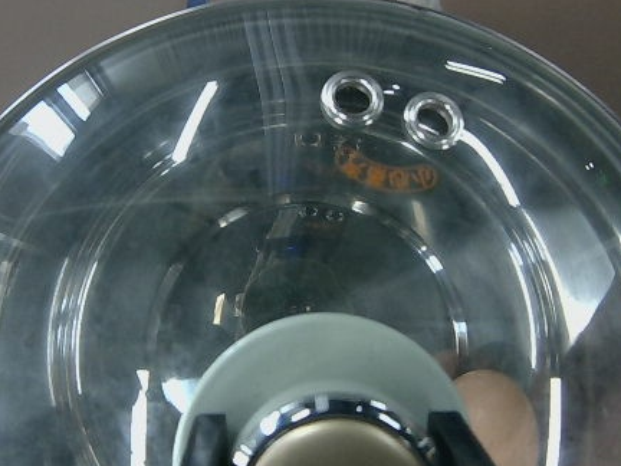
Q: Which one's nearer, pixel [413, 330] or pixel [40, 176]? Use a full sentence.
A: Out of pixel [413, 330] and pixel [40, 176], closest to the camera is pixel [40, 176].
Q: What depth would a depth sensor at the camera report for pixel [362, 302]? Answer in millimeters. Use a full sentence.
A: The z-distance from the camera to pixel [362, 302] is 267mm.
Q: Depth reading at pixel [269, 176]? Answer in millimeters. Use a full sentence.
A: The distance between the lens and pixel [269, 176] is 240mm.
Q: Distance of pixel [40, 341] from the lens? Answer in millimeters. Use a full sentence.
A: In this image, the depth of pixel [40, 341] is roughly 225mm.
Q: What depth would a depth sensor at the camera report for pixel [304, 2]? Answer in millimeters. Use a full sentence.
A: The camera depth at pixel [304, 2] is 194mm.
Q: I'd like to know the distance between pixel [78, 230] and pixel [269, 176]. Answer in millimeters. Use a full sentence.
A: From pixel [78, 230] to pixel [269, 176] it is 69mm.
